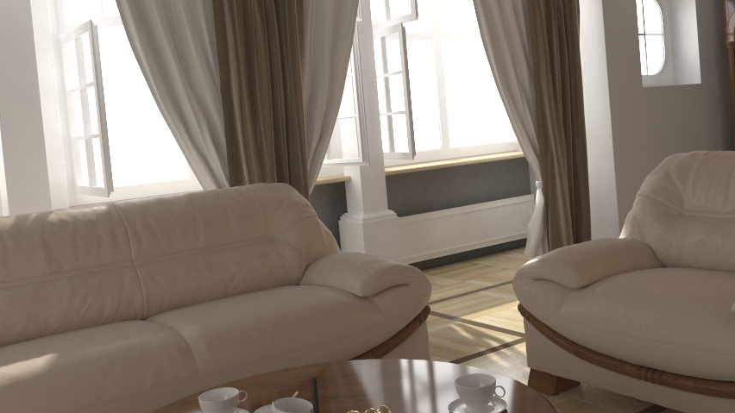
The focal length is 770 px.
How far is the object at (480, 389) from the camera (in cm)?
193.5
